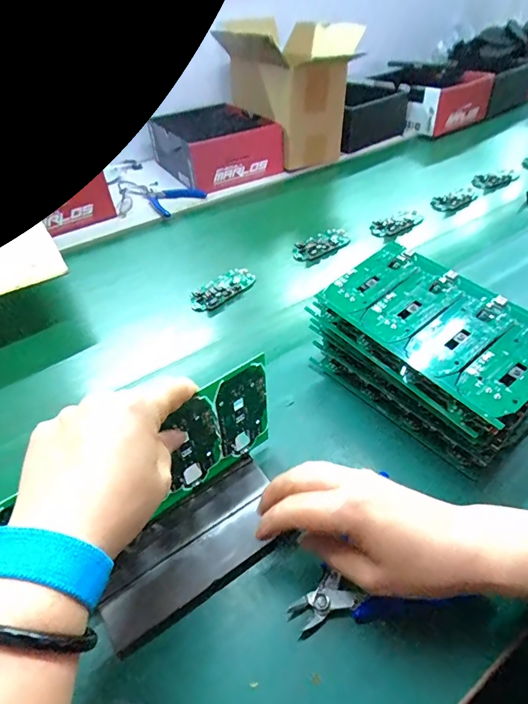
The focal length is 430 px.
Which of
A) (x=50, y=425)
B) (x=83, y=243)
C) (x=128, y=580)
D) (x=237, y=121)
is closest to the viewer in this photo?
(x=50, y=425)

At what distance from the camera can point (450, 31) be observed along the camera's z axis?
105.9 centimetres

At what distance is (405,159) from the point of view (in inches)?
36.79

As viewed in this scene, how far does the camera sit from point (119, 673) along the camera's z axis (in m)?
0.266

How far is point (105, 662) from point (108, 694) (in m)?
0.016

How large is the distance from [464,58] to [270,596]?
1.218 m

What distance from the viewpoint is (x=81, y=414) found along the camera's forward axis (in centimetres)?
22.7

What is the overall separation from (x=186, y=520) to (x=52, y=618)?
0.173 m

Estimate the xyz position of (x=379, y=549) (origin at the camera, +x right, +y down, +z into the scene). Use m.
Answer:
(0.066, 0.112, 0.241)

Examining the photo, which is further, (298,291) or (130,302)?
(298,291)

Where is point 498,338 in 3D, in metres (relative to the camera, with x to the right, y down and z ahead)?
(0.188, -0.011, 0.340)

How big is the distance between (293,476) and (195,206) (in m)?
0.566

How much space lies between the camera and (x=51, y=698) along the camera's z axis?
0.508 ft

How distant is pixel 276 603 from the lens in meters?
0.303

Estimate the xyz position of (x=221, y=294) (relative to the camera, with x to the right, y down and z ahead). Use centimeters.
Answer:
(-5.4, -7.3, 54.2)

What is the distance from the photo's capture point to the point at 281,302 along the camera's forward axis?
894 mm

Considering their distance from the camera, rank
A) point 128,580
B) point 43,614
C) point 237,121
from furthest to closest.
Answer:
point 237,121
point 128,580
point 43,614

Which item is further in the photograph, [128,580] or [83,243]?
[83,243]

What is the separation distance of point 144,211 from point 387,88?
582mm

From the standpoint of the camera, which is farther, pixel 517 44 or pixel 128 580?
pixel 517 44

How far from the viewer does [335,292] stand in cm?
39.8

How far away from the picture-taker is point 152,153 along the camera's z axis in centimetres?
87.4

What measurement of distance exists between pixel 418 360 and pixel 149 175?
71.0cm
